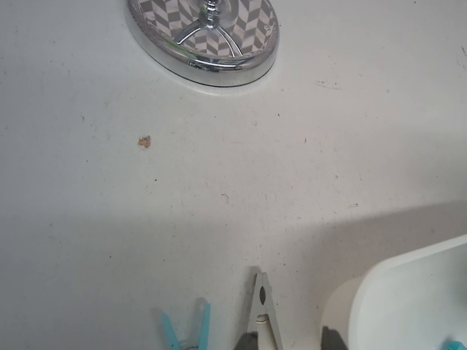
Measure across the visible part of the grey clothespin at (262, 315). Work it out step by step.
Actual size ~ 2.2 cm
Opposite edges: (248, 319), (275, 313)
Apparent size = sqrt((275 - 248)**2 + (319 - 313)**2) = 28 px
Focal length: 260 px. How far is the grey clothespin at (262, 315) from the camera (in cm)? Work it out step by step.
Distance from the camera = focal length * actual size / apparent size = 260 * 2.2 / 28 = 20.4 cm
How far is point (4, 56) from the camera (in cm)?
20.0
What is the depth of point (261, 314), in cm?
19.1
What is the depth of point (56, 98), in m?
0.201
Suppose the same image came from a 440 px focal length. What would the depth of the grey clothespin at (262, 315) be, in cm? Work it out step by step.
Distance from the camera = focal length * actual size / apparent size = 440 * 2.2 / 28 = 34.6 cm
